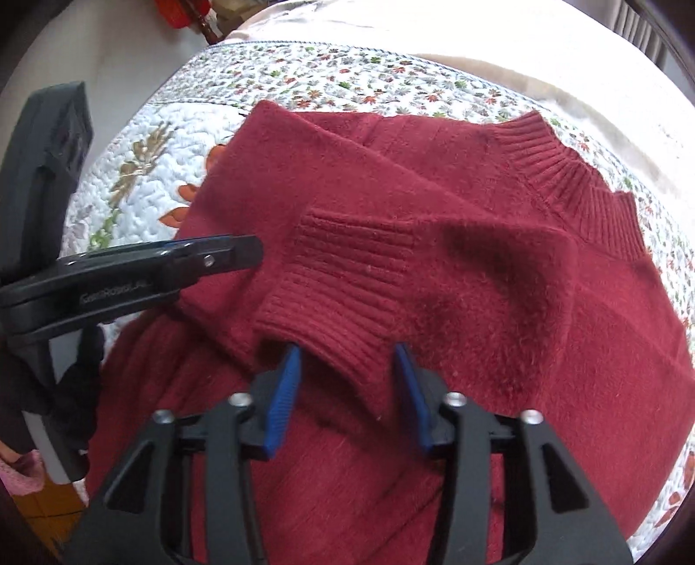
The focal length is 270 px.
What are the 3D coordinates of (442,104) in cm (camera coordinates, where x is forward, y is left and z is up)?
(18.9, -8.4, 16.2)

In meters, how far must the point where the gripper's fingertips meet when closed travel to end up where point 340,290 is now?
0.035

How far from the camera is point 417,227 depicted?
0.424 feet

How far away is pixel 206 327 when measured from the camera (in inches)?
5.71

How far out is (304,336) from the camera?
0.127 m

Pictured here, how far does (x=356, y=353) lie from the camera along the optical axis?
0.124m

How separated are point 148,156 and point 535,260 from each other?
378 mm

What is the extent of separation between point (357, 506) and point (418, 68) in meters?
0.366

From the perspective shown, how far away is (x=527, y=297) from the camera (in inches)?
4.20

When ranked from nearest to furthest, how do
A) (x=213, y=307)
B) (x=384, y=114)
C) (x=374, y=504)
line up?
(x=374, y=504) → (x=213, y=307) → (x=384, y=114)

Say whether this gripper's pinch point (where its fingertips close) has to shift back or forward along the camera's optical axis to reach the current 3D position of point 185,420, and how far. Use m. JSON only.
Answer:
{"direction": "back", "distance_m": 0.059}

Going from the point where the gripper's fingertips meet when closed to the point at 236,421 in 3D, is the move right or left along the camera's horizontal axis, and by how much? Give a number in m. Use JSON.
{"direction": "left", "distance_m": 0.035}

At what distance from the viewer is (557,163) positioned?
139 mm

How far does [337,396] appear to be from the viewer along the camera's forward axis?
0.127 m

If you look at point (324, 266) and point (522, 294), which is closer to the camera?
point (522, 294)

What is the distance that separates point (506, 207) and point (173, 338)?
229 millimetres

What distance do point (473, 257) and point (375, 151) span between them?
0.100m

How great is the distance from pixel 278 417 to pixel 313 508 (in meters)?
0.083

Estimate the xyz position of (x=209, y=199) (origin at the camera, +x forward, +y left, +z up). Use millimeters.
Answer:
(171, 102, 64)

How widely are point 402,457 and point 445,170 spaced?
0.557 ft

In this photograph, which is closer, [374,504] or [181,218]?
[374,504]

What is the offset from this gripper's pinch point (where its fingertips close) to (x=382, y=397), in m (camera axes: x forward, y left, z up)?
(-0.011, -0.015, -0.015)

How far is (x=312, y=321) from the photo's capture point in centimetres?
13.1

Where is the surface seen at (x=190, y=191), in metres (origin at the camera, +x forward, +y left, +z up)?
(0.193, 0.137, 0.082)

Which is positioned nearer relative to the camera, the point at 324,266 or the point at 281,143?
the point at 324,266

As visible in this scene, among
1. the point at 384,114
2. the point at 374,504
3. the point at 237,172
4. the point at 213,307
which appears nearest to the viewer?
the point at 374,504

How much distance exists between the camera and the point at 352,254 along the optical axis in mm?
136
